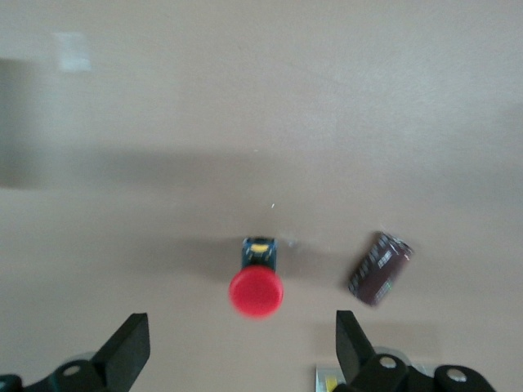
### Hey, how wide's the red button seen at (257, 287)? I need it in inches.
1.5 in

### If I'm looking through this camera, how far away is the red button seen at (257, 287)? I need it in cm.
22.7 cm

